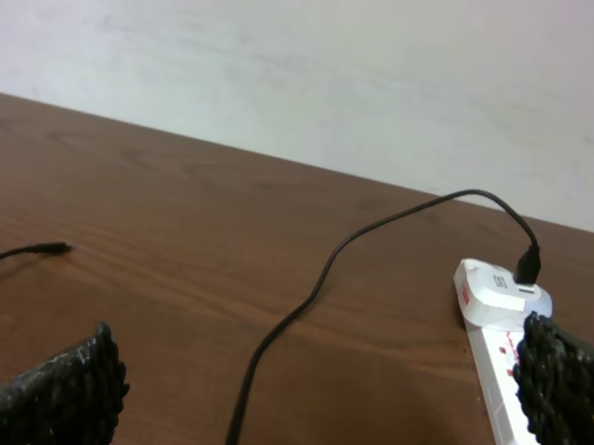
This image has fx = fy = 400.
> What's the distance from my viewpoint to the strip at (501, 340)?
12.2 in
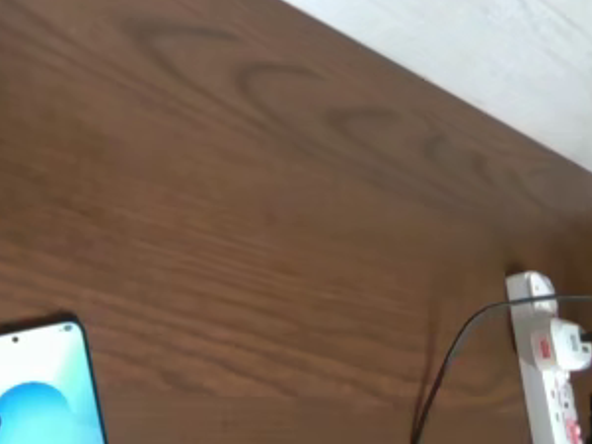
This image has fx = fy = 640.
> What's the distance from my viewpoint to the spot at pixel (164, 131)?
17.7 in
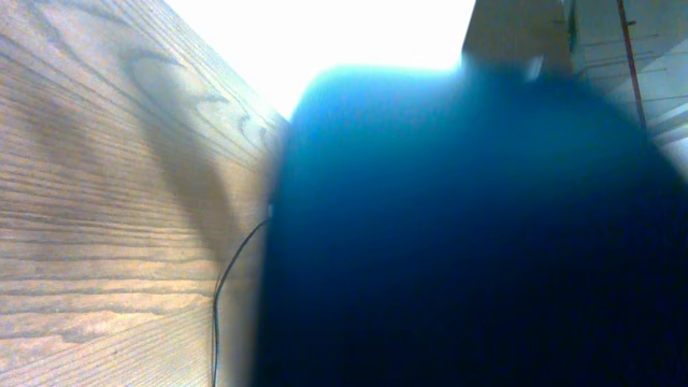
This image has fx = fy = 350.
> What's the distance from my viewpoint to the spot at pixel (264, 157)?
26.5 in
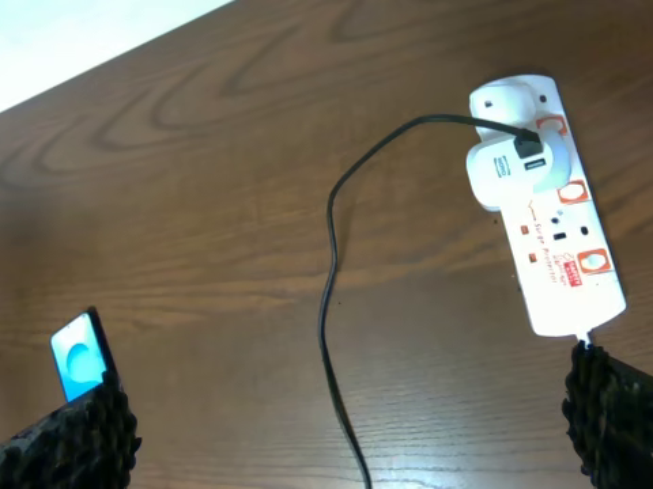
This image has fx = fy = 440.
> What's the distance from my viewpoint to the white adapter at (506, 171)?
12.4 in
